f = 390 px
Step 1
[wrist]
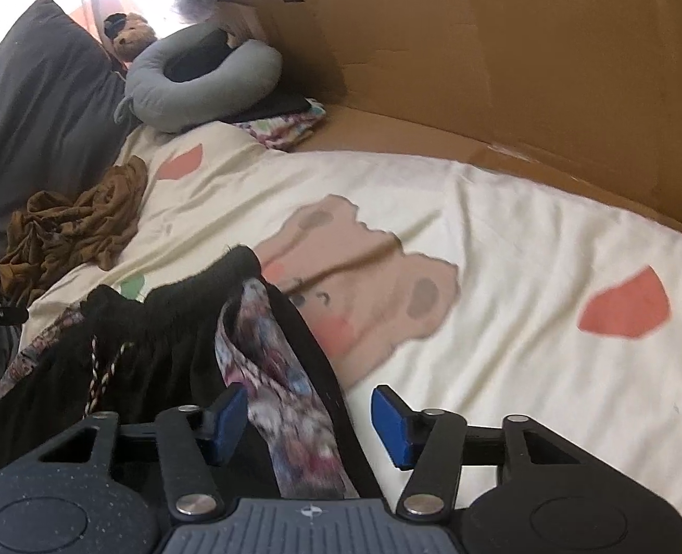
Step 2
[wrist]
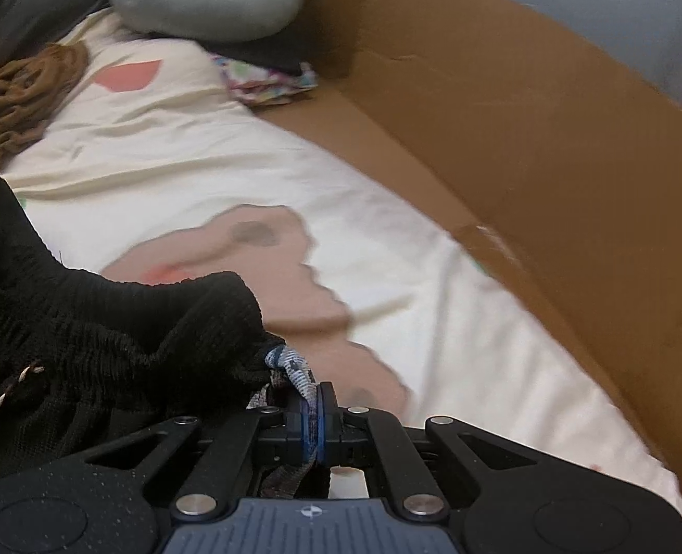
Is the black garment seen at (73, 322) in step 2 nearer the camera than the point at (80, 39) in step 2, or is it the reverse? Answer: black garment seen at (73, 322) in step 2
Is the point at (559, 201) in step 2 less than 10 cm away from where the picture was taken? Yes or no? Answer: no
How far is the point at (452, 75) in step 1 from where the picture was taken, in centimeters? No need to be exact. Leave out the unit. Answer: 40
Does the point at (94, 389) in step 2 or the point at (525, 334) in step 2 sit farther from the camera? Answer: point at (525, 334) in step 2
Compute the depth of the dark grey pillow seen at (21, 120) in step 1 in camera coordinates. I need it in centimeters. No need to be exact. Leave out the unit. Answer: 49
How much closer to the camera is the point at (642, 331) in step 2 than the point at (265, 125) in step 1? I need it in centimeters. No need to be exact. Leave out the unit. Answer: 31
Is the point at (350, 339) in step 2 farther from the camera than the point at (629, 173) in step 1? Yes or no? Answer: no
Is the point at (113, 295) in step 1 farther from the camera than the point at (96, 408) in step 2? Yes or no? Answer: yes
